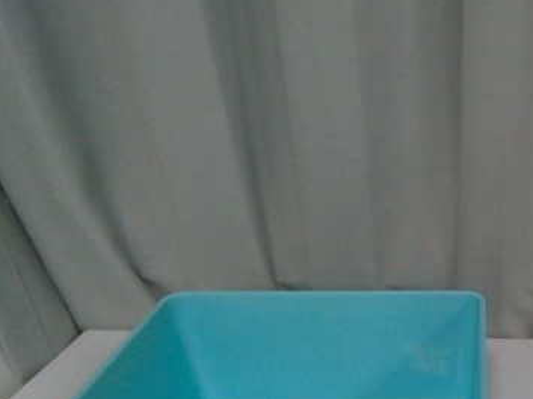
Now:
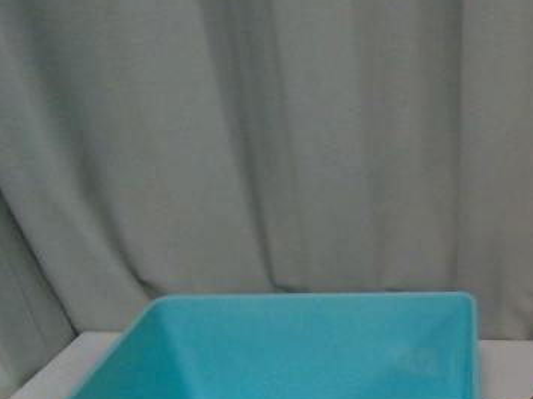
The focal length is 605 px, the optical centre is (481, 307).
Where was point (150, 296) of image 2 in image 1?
[153, 294]
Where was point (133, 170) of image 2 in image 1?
[136, 168]
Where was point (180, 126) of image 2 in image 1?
[183, 125]
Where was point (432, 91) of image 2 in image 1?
[434, 90]
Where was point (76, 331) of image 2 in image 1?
[79, 329]
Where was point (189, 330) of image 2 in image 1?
[192, 328]
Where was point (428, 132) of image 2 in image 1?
[429, 131]
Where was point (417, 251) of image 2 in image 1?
[418, 250]
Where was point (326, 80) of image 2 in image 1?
[329, 80]
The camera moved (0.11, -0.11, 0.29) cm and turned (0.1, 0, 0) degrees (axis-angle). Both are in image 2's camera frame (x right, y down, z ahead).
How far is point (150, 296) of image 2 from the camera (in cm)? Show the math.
Same point in image 1: (153, 294)
Lens distortion: small
With the camera's turn undone = (153, 294) rotated by (-0.1, 0, 0) degrees = (153, 295)
Disparity in x = 153 - 150 = 3 px, too small to triangulate
Estimated depth ≈ 55.8 cm
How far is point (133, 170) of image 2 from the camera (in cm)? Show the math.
Same point in image 1: (136, 168)
Lens distortion: small
With the camera's turn undone = (136, 168) rotated by (-0.1, 0, 0) degrees = (136, 169)
Disparity in x = 136 - 133 = 3 px, too small to triangulate
Estimated depth ≈ 48.0 cm
